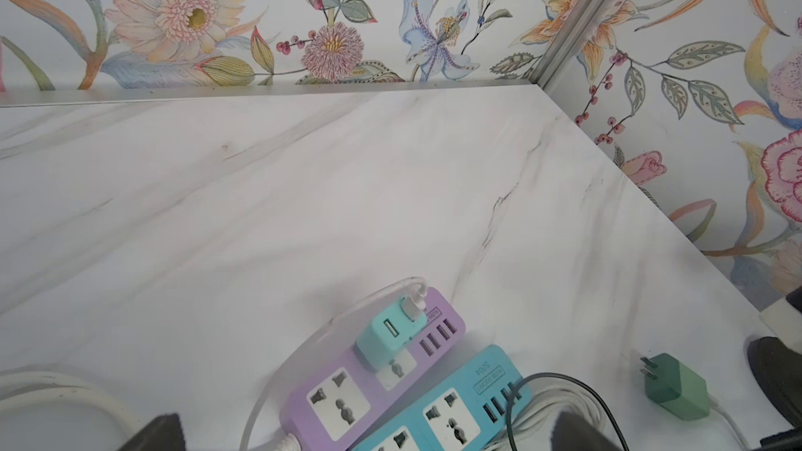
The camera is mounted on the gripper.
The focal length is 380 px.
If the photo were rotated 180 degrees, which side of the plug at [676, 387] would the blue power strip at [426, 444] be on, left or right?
Right.

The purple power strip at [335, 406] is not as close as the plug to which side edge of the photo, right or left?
Right.

